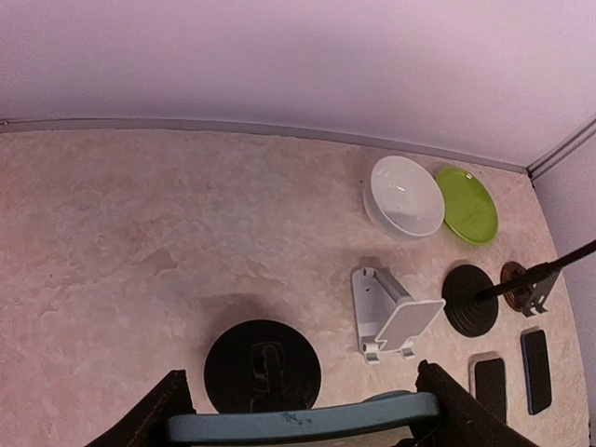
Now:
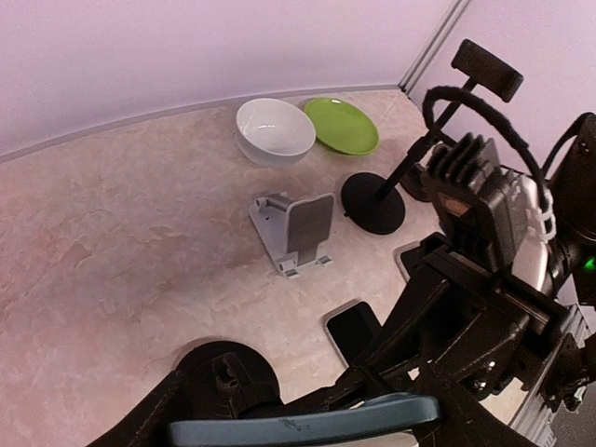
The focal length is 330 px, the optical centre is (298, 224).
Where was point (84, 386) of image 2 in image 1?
[126, 395]
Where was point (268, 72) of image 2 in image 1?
[412, 122]
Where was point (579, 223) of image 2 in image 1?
out of view
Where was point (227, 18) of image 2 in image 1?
[391, 57]
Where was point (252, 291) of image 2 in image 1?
[327, 360]
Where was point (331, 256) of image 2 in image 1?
[414, 349]
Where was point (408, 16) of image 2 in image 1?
[562, 106]
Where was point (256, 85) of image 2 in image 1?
[395, 131]
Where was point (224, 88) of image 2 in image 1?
[363, 125]
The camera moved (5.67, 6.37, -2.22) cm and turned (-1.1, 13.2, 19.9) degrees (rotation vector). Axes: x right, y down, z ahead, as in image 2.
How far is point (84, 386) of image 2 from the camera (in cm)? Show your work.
Match in image 1: (126, 395)
Lens distortion: too large to triangulate
Depth by eye ~ 26.1 cm
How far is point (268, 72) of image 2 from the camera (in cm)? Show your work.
Match in image 1: (412, 122)
Lens distortion: too large to triangulate
Depth by eye ~ 56.6 cm
